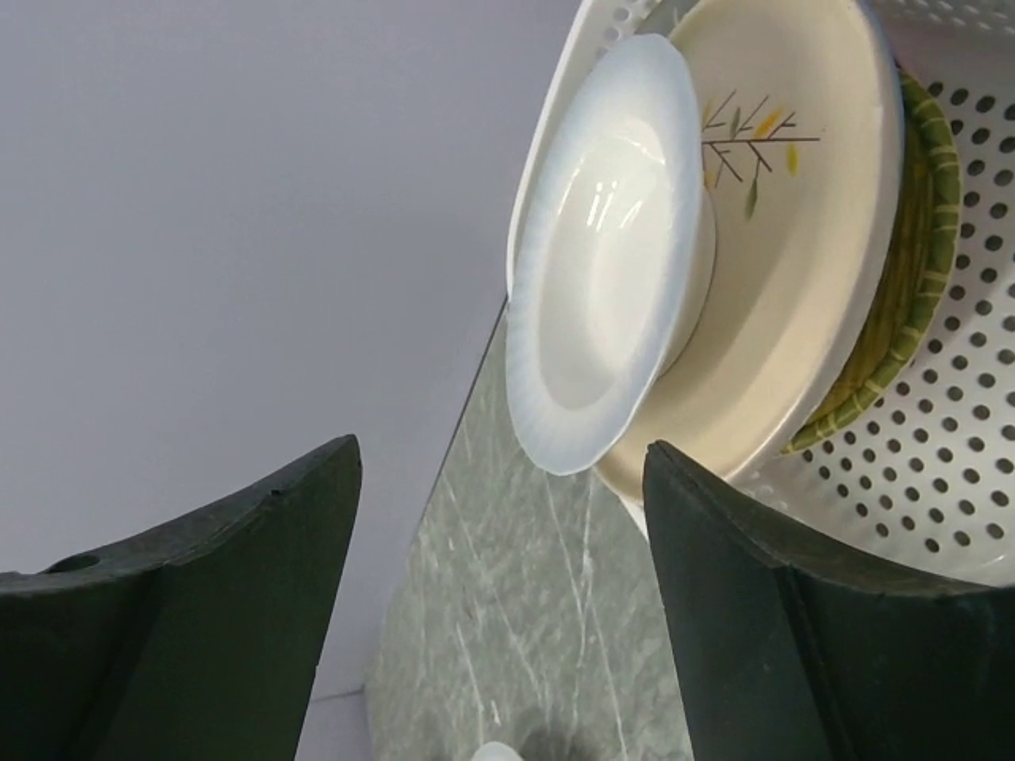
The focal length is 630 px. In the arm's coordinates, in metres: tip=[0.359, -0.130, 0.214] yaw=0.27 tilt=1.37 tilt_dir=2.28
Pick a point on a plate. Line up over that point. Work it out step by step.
Plate: at (795, 78)
Going straight down, the gripper lands at: (985, 475)
Gap right in the image ≈ 0.013 m (measured in the arm's xy plane; from this camera angle, the point appears left of the landing spot)
Gap up in the image ≈ 0.127 m
Image right, in the arm's axes = (cos(yaw), sin(yaw)) = (cos(0.27), sin(0.27)) = (0.964, 0.267)
Image up, in the arm's axes = (-sin(yaw), cos(yaw)) = (-0.267, 0.964)
Move = gap right × image right + gap up × image up = 0.013 × (0.964, 0.267) + 0.127 × (-0.267, 0.964) = (-0.021, 0.126) m
Goal = tip + move = (0.359, -0.130) + (-0.021, 0.126) = (0.338, -0.004) m
Distance to move = √((-0.021)² + 0.126²) = 0.128 m
Lined up before the move (within 0.02 m)? 0.128 ≥ 0.02, so no
